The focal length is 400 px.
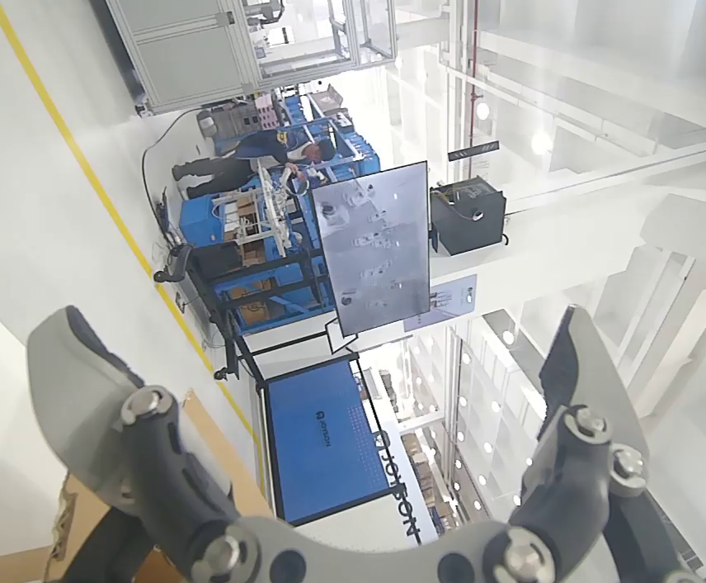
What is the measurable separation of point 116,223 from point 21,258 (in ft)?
2.616

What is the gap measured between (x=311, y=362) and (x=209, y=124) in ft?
11.037

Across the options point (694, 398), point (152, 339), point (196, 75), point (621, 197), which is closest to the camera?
point (152, 339)

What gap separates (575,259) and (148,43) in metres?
4.231

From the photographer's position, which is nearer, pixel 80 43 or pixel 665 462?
pixel 80 43

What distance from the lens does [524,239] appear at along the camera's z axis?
381.7cm

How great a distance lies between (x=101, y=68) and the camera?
2.393 metres

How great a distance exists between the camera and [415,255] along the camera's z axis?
114.00 inches

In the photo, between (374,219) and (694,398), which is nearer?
(374,219)

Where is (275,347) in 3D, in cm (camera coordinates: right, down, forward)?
(-71.7, 51.8, 370.9)

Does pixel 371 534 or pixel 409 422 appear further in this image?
pixel 409 422

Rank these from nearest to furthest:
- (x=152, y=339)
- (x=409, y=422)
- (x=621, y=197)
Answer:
(x=152, y=339)
(x=621, y=197)
(x=409, y=422)

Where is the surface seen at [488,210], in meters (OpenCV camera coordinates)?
(1.275, -0.764, 3.644)

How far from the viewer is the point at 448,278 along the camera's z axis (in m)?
3.709

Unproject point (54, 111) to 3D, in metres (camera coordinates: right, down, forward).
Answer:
(-1.329, -0.800, 1.736)

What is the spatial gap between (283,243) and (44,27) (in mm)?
1800

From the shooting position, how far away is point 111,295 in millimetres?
1849

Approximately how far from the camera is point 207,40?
2.682 metres

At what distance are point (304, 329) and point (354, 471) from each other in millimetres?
1298

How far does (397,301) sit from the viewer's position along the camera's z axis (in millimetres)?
3135

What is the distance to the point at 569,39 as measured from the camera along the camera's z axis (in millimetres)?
6595

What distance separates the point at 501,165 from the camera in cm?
894.6

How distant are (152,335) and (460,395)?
8.898 meters
